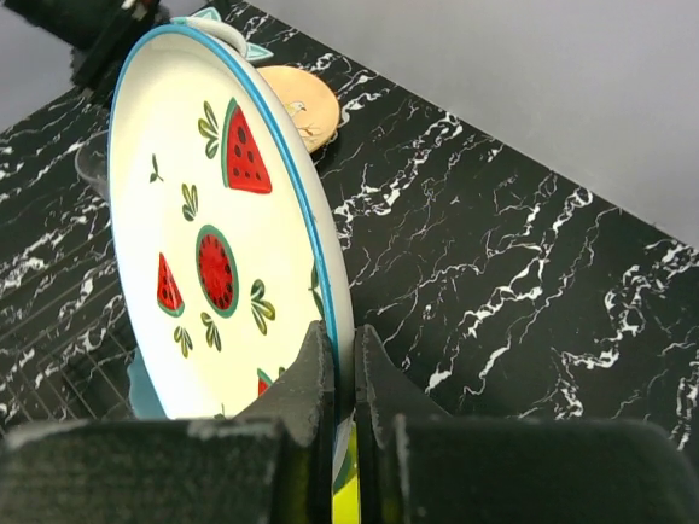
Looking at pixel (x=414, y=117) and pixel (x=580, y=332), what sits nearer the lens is pixel (x=580, y=332).
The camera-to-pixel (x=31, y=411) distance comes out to 506 millimetres.
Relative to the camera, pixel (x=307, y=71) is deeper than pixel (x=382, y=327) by 220 millimetres.
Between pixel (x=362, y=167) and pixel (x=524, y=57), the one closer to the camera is pixel (x=524, y=57).
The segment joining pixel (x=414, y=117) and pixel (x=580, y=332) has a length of 384 millimetres.
